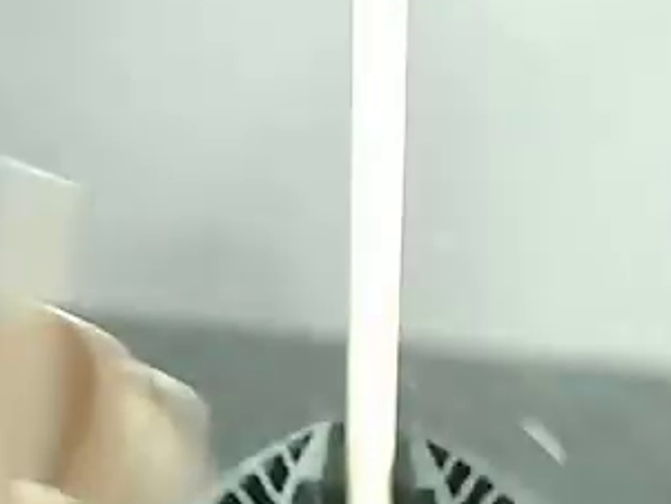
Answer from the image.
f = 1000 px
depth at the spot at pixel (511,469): 40.5 centimeters
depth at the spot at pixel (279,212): 45.2 centimeters
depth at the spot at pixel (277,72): 40.0 centimeters
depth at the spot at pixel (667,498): 37.7 centimeters
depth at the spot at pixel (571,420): 41.7 centimeters
